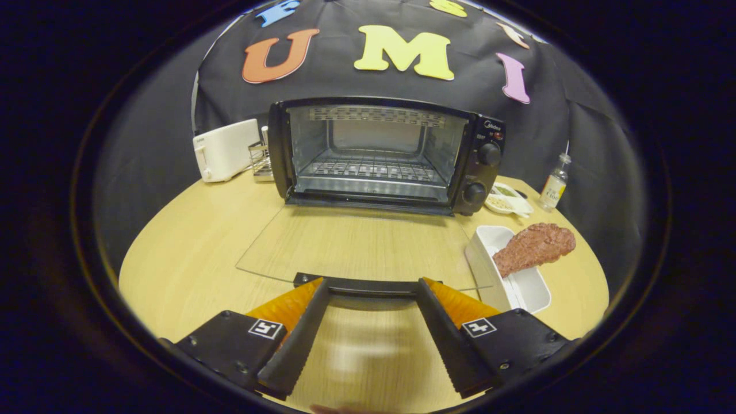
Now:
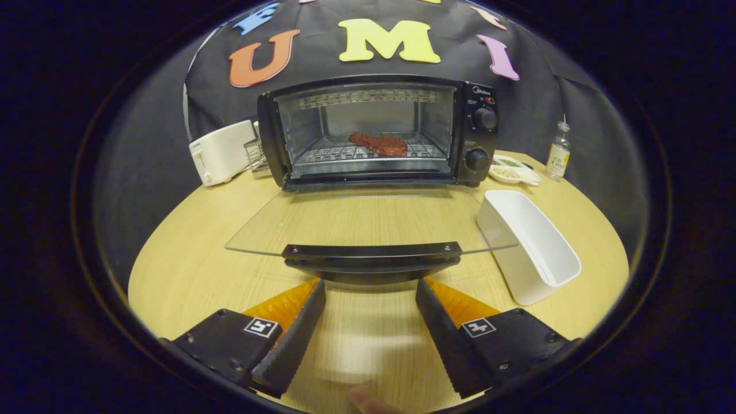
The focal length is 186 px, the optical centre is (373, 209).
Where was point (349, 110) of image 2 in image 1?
[358, 126]
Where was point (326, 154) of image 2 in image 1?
[330, 168]
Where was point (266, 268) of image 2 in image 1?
[267, 281]
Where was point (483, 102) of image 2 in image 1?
[492, 137]
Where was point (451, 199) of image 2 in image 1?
[444, 227]
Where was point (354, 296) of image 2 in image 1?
[349, 313]
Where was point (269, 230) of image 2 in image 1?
[272, 245]
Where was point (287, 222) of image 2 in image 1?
[288, 236]
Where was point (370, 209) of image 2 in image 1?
[367, 231]
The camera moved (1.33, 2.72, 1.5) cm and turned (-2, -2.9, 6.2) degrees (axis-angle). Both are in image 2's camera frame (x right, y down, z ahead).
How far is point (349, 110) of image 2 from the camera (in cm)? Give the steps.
Match in image 1: (358, 126)
Lens distortion: too large to triangulate
Estimated depth ≈ 40.1 cm
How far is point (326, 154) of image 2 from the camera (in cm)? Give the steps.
Match in image 1: (330, 168)
Lens distortion: too large to triangulate
Estimated depth ≈ 30.5 cm
